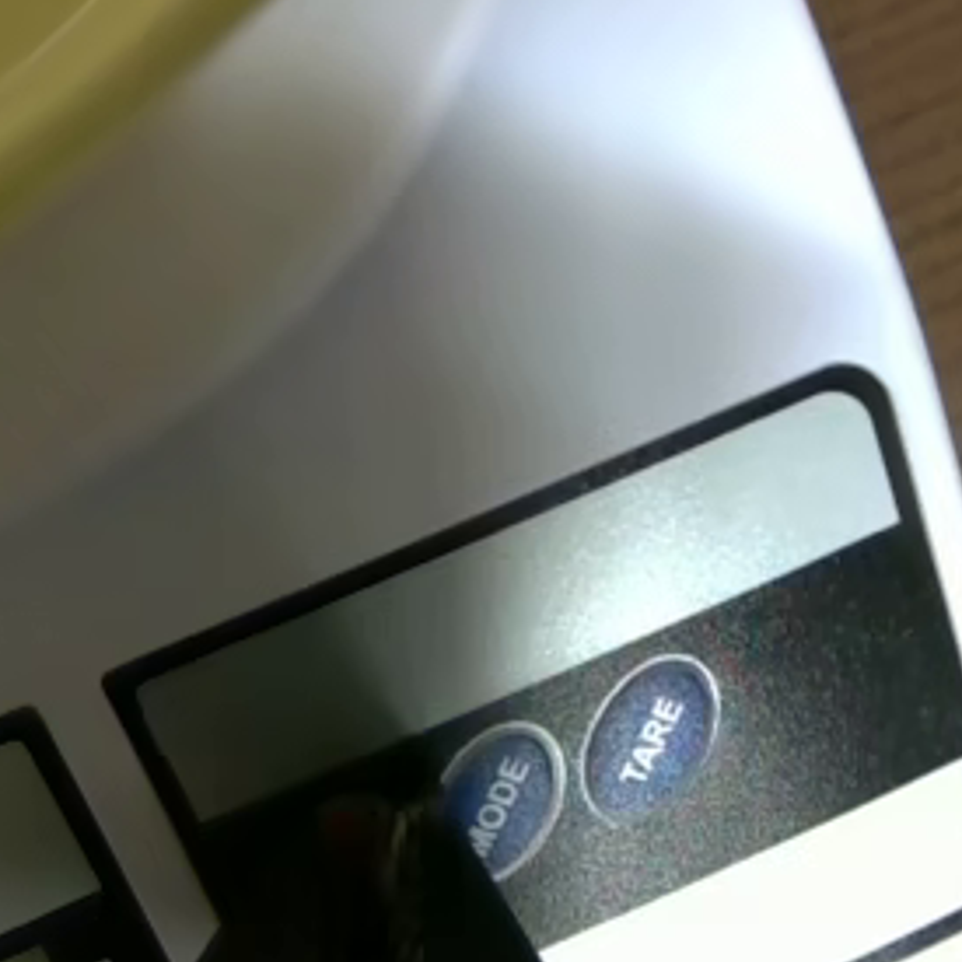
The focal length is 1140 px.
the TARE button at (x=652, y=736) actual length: 0.6 inches
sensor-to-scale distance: 3.7 inches
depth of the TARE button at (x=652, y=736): 3.8 inches
